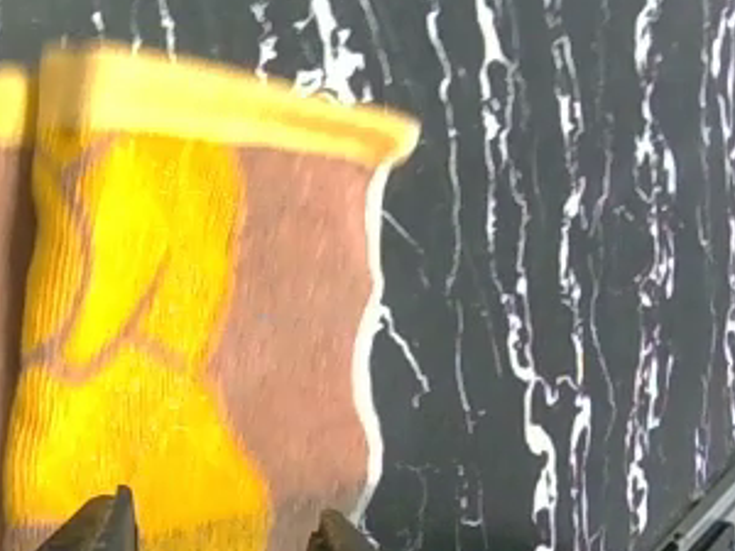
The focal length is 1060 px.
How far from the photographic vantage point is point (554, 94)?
466 millimetres

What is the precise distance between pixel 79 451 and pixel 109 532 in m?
0.109

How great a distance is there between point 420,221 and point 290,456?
0.114 meters

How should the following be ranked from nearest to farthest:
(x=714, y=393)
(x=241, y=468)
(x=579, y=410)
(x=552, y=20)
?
(x=241, y=468) < (x=552, y=20) < (x=579, y=410) < (x=714, y=393)

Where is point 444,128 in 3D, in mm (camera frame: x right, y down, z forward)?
(26, -52, 394)

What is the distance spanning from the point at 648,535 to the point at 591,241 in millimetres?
186

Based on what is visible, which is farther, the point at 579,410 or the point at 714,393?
the point at 714,393

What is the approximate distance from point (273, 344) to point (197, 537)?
0.188ft

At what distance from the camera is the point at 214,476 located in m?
0.278

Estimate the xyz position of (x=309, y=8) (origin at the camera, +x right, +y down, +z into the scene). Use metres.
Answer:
(-0.019, -0.080, 0.328)

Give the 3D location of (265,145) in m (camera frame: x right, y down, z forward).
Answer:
(-0.028, -0.034, 0.285)

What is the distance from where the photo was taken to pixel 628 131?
0.535 m

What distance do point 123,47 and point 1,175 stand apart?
0.183 ft

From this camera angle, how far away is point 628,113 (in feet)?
1.750

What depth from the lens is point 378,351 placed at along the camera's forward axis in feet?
1.200

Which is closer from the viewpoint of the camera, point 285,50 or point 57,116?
point 57,116

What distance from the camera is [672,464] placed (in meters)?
0.614

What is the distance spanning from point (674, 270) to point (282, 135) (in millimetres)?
360

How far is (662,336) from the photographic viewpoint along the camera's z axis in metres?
0.590

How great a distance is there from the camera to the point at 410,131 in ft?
1.223

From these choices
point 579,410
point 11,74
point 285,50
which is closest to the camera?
point 11,74

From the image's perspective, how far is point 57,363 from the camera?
23.2cm
